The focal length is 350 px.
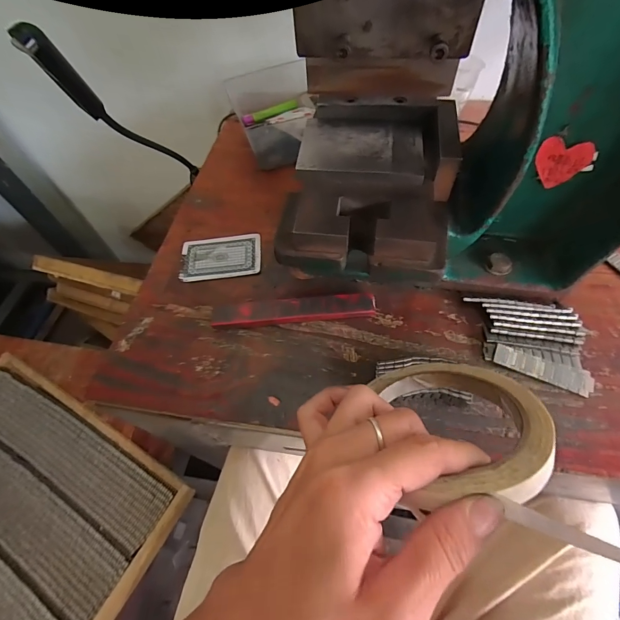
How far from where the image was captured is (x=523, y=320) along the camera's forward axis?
30.8cm

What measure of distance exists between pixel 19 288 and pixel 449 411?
1.39 metres

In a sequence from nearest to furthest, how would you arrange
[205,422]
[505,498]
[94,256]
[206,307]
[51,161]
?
[505,498] < [205,422] < [206,307] < [51,161] < [94,256]

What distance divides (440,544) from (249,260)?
302 mm

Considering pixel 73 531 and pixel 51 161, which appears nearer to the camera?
pixel 73 531

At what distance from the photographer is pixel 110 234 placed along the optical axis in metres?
0.95

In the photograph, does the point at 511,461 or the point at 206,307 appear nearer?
the point at 511,461

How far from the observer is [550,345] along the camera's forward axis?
0.30 metres

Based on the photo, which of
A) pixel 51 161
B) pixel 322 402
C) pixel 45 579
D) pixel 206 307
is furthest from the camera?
pixel 51 161

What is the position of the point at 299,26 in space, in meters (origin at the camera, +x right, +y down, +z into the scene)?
(-0.006, -0.165, 0.199)

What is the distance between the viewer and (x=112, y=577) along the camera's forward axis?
0.41 metres

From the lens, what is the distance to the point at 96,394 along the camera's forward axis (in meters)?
0.32

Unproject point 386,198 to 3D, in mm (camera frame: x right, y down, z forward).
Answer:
(58, -86, 265)

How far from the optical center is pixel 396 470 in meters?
0.14

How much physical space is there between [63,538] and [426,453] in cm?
49.8

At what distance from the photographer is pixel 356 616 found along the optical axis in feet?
0.41

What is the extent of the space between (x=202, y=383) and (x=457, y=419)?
0.21 m

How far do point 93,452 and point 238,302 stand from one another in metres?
0.32

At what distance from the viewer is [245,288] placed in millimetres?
355

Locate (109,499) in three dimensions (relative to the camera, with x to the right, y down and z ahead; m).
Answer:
(-0.251, 0.236, 0.450)

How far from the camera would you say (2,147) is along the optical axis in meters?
0.68

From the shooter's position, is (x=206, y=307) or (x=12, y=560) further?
(x=12, y=560)

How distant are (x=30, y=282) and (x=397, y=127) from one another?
1.34 meters
